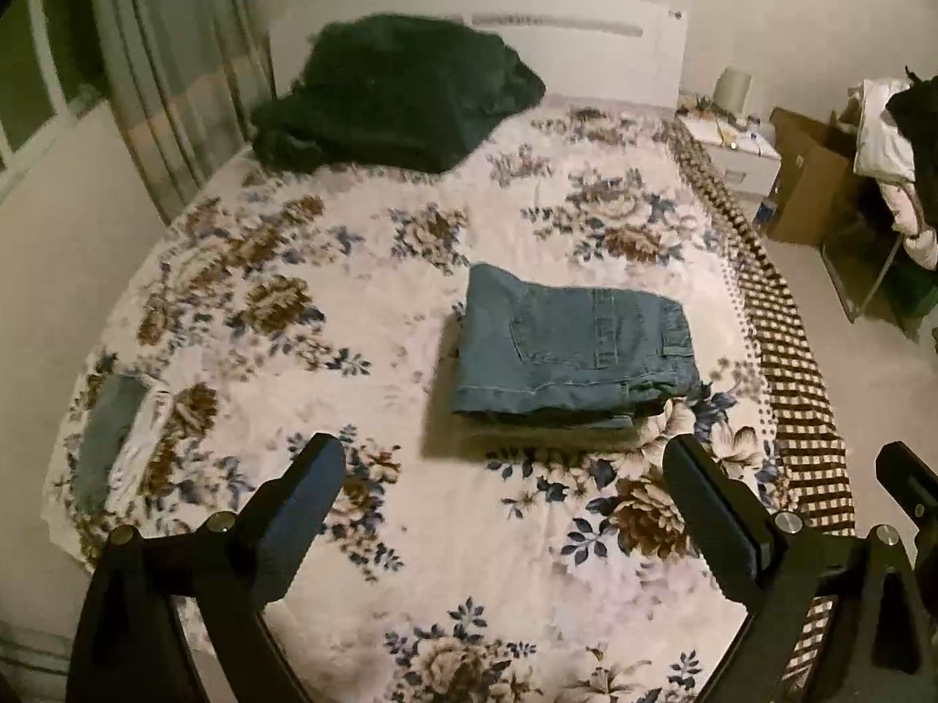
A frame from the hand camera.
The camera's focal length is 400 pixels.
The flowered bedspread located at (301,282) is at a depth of 71 centimetres.
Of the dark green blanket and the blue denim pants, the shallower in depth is the blue denim pants.
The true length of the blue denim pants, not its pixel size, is 31 centimetres.
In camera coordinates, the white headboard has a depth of 121 centimetres.
